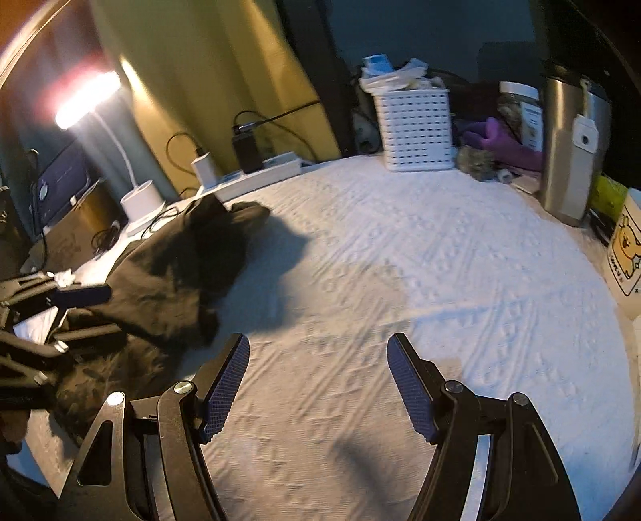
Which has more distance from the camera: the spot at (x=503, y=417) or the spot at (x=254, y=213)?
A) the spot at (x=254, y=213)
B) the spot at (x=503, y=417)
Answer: A)
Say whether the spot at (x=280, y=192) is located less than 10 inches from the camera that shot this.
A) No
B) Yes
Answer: A)
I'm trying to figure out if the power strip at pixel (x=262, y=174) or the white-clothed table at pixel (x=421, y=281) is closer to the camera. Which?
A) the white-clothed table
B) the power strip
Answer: A)
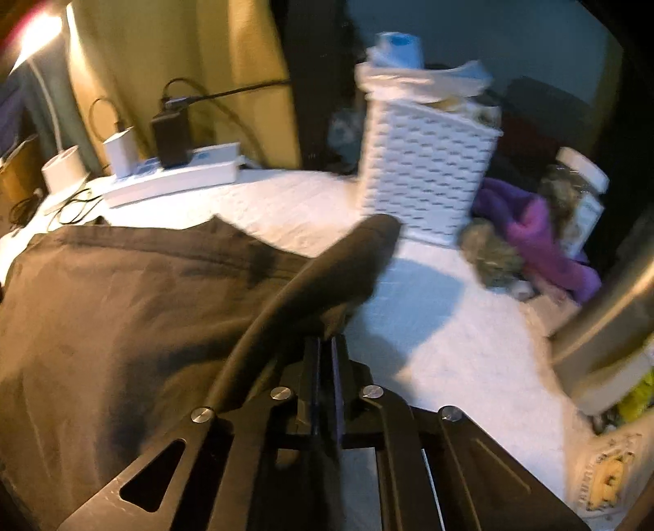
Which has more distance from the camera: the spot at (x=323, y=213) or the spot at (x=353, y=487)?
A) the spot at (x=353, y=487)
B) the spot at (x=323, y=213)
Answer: B)
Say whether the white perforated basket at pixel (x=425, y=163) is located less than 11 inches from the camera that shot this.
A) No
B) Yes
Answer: B)
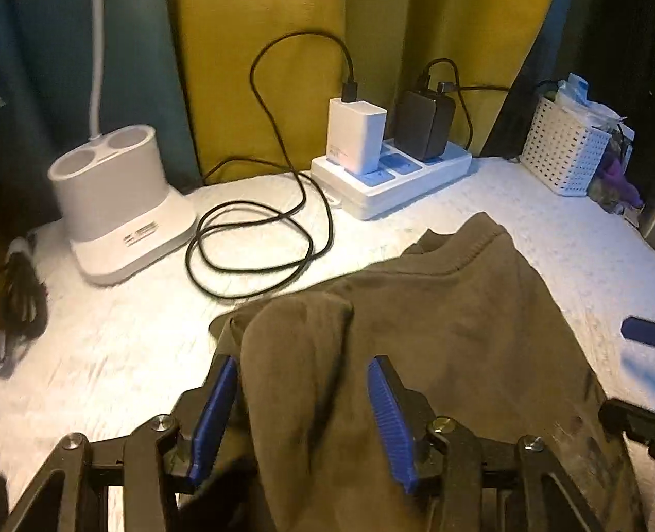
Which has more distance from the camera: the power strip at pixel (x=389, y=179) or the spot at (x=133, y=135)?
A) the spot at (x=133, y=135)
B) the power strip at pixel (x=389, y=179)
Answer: B)
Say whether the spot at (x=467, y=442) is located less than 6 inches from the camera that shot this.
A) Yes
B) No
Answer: A)
